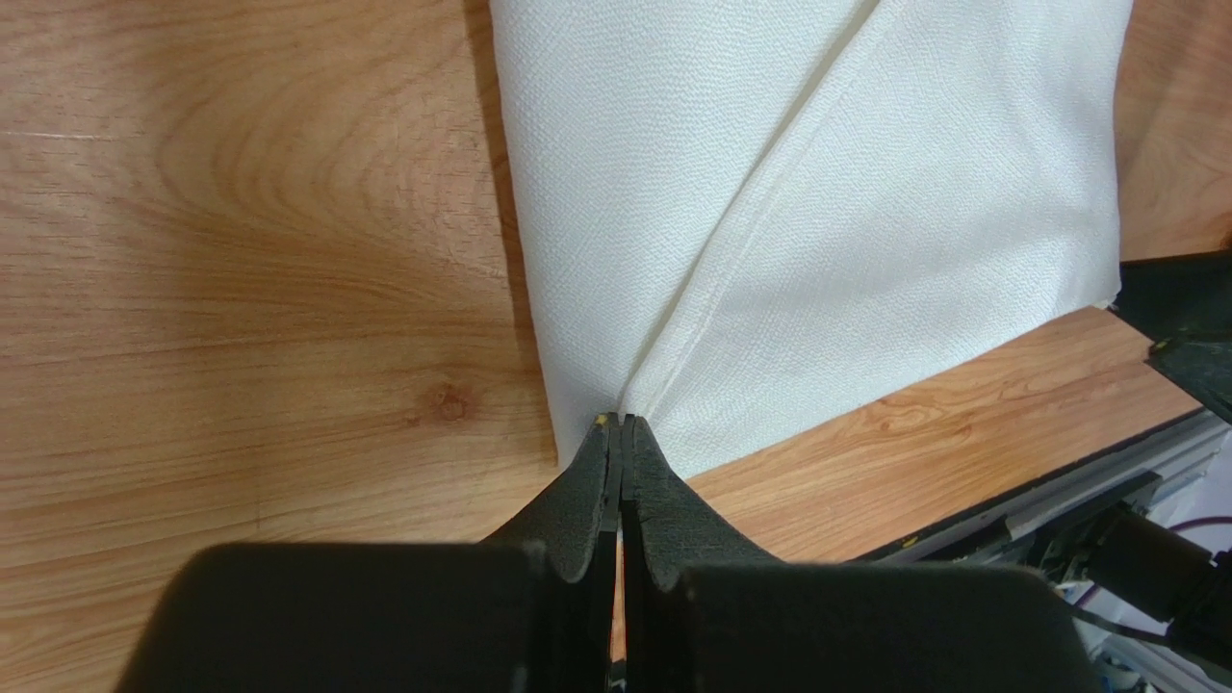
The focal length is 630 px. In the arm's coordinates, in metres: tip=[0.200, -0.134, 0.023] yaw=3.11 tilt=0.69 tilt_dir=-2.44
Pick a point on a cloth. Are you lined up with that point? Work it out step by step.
Cloth: at (814, 171)
Spot straight below the gripper: (583, 397)
Error right in the picture ≈ 0.068 m
Error up in the picture ≈ 0.054 m
Picture right, in the arm's axes = (cos(yaw), sin(yaw)) = (cos(3.11), sin(3.11)) = (-1.000, 0.032)
Picture up, in the arm's axes = (-sin(yaw), cos(yaw)) = (-0.032, -1.000)
Move = error right × picture right + error up × picture up = 0.068 × (-1.000, 0.032) + 0.054 × (-0.032, -1.000) = (-0.070, -0.052) m
New position = tip + move = (0.200, -0.134) + (-0.070, -0.052) = (0.130, -0.186) m
Distance to move = √((-0.070)² + (-0.052)²) = 0.087 m
Lined up (within 0.02 m)? 0.087 ≥ 0.02, so no
